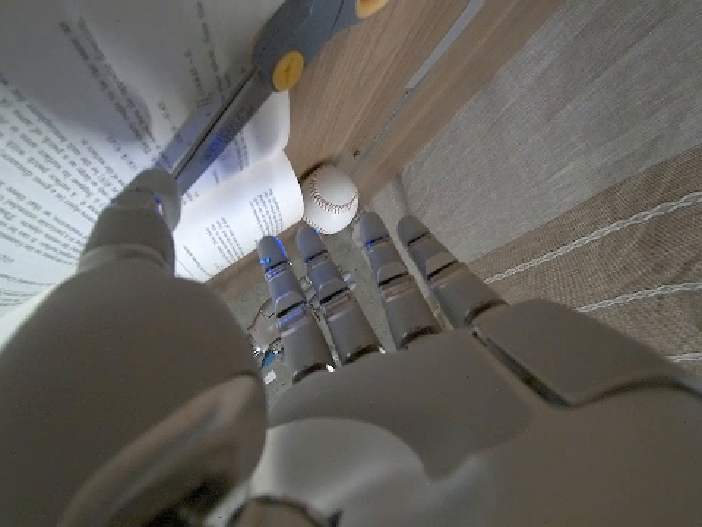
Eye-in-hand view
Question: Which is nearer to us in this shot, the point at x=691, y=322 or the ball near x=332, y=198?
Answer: The ball near x=332, y=198

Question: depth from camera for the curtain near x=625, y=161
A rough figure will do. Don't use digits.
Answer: Nineteen inches

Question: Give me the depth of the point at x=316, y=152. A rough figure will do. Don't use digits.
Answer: Fourteen inches

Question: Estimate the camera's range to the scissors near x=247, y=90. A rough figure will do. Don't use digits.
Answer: Five inches

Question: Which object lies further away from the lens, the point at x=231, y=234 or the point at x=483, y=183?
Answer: The point at x=483, y=183

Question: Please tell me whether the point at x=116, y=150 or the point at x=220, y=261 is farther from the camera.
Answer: The point at x=220, y=261

